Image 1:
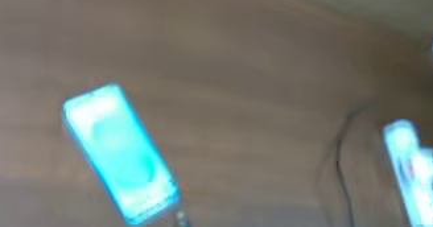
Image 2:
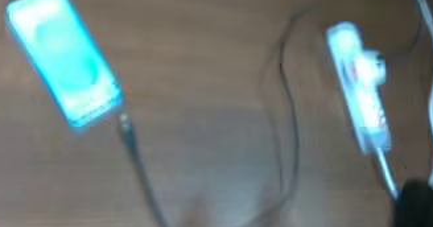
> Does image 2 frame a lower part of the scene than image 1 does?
Yes
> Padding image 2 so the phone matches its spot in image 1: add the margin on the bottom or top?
Top
